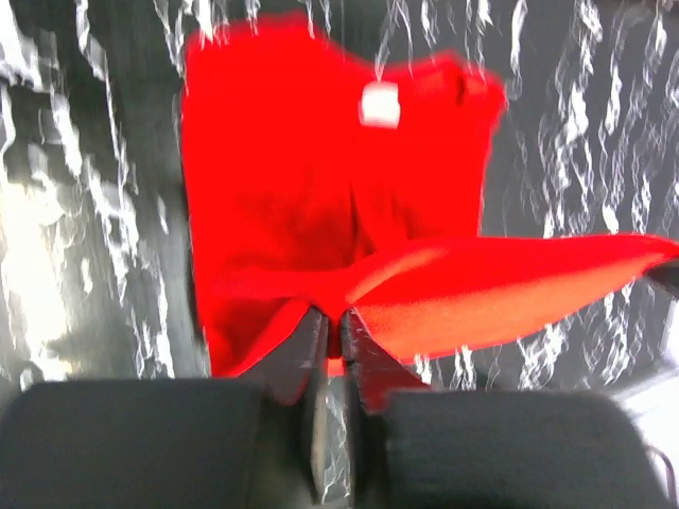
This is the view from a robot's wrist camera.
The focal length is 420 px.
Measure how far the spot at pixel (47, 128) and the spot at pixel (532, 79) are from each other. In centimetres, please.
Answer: 36
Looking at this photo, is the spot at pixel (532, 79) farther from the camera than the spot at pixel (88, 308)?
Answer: Yep
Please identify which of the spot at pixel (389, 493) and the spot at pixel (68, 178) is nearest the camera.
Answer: spot at pixel (389, 493)
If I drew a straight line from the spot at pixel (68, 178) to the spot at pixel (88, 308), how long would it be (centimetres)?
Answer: 8
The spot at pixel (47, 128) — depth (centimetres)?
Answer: 23
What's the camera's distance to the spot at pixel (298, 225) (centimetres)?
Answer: 30
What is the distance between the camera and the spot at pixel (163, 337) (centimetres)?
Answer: 29
